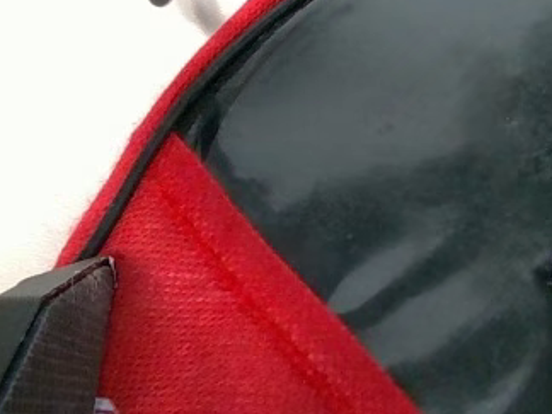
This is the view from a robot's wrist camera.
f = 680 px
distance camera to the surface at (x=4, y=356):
6.9 cm
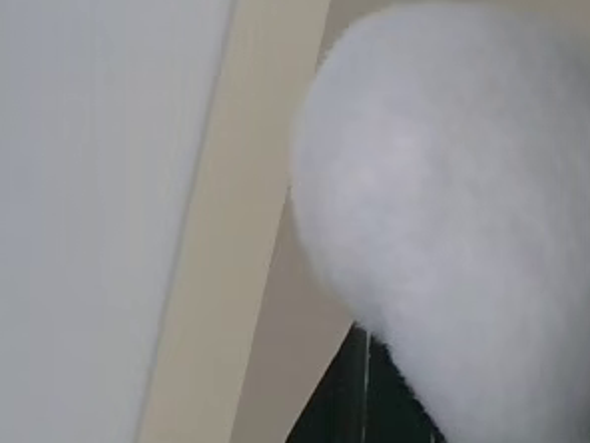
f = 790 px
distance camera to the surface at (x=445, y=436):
6.1 cm
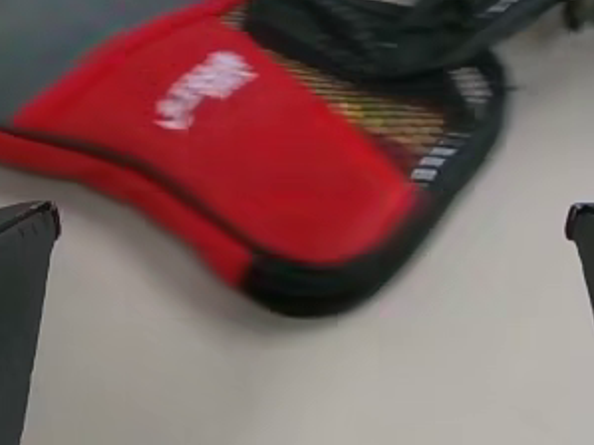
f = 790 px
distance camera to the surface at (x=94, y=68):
26.2 cm
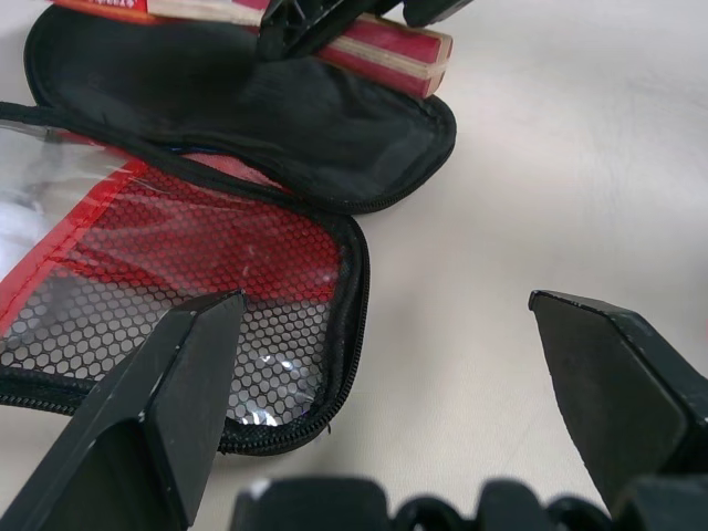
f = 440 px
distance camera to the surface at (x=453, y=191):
21.1 cm
